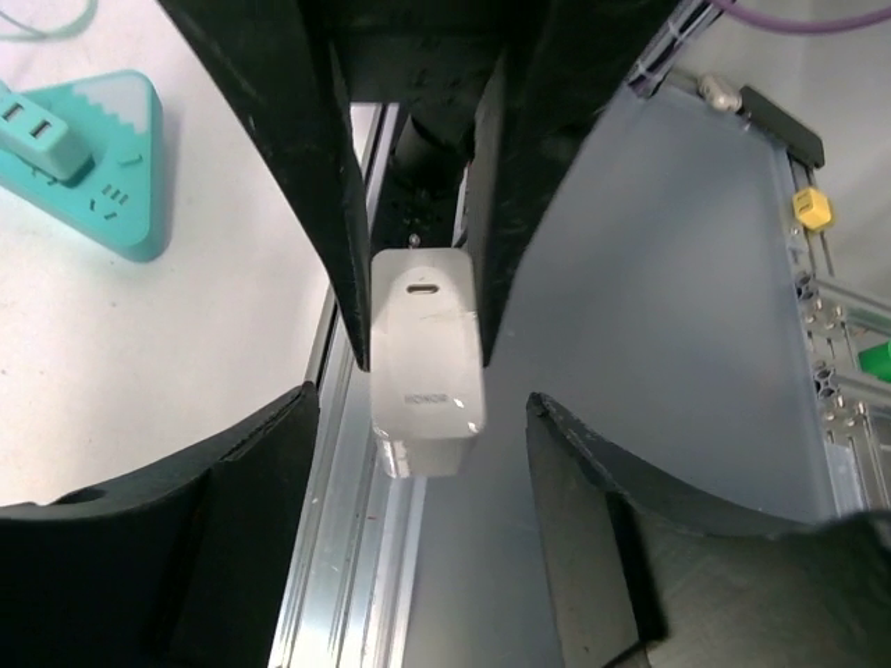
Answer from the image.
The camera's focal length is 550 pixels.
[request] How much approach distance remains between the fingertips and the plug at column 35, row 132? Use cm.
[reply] 21.4 centimetres
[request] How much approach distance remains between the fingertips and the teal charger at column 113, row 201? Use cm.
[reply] 22.1 centimetres
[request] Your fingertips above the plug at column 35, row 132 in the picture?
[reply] no
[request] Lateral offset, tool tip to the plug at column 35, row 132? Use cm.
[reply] 24.0 centimetres to the left
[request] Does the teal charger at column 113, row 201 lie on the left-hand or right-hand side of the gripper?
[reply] left
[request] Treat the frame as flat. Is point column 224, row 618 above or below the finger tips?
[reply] below
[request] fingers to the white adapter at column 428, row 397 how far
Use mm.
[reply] 12 millimetres
